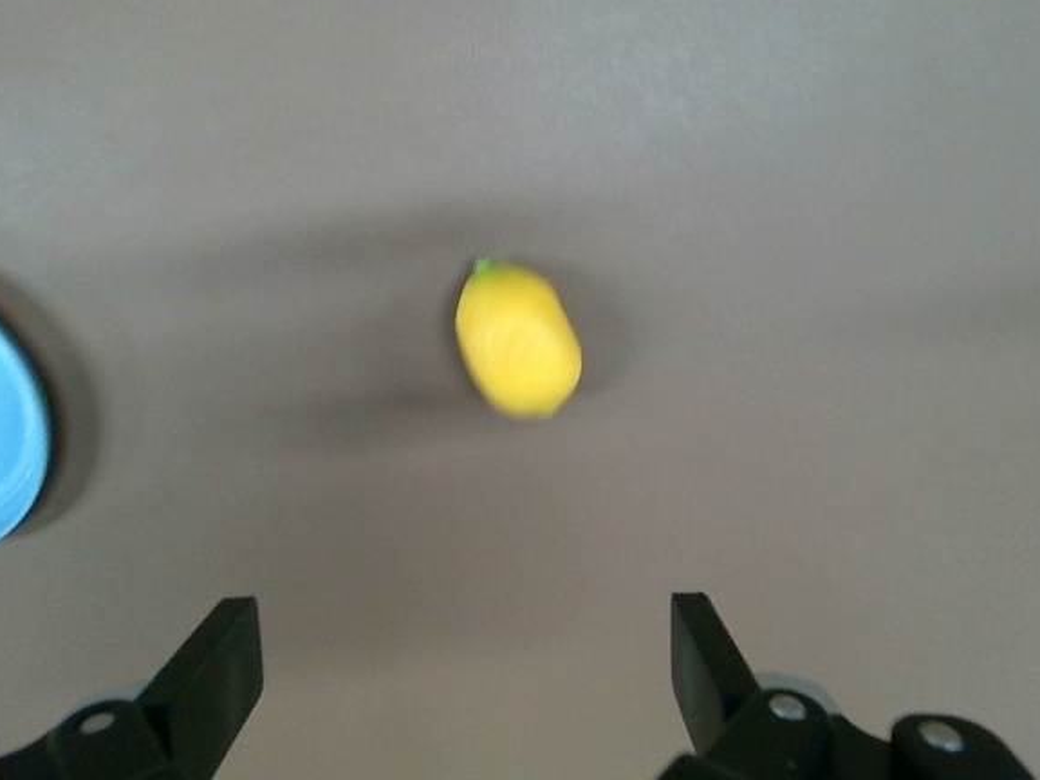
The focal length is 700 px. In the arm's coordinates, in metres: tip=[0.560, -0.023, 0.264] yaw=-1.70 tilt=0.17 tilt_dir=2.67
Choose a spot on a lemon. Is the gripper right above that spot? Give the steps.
Lemon: pixel (519, 345)
Going straight down, the gripper lands at: (510, 355)
Offset right in the picture ≈ 0.004 m
Offset up in the picture ≈ 0.006 m
Picture right, in the arm's axes = (cos(yaw), sin(yaw)) = (cos(-1.70), sin(-1.70)) = (-0.129, -0.992)
Picture up, in the arm's axes = (-sin(yaw), cos(yaw)) = (0.992, -0.129)
Move = offset right × picture right + offset up × picture up = 0.004 × (-0.129, -0.992) + 0.006 × (0.992, -0.129) = (0.005, -0.005) m
Goal = tip + move = (0.560, -0.023) + (0.005, -0.005) = (0.565, -0.028) m
Distance to move = √(0.005² + (-0.005)²) = 0.007 m
Lined up (within 0.02 m)? 0.007 < 0.02, so yes
